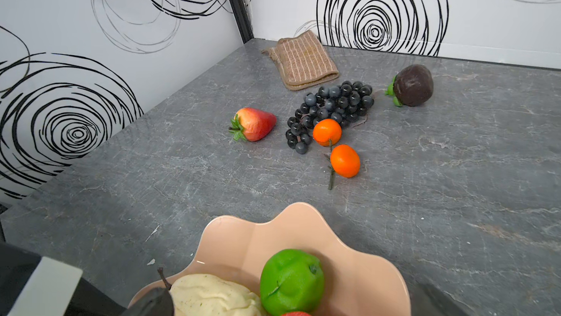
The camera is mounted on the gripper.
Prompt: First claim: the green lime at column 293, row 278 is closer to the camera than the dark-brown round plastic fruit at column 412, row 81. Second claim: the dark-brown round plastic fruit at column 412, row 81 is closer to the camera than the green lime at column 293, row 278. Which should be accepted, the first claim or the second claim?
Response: the first claim

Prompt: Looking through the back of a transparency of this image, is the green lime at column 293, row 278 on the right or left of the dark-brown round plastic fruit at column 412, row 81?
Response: right

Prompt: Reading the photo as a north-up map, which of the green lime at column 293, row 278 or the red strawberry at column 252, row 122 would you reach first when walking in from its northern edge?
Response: the red strawberry

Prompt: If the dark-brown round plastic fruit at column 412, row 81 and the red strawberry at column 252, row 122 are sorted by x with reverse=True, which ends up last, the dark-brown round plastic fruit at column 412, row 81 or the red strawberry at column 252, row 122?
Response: the red strawberry

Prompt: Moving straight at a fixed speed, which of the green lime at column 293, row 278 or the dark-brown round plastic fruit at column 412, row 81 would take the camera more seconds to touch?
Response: the dark-brown round plastic fruit

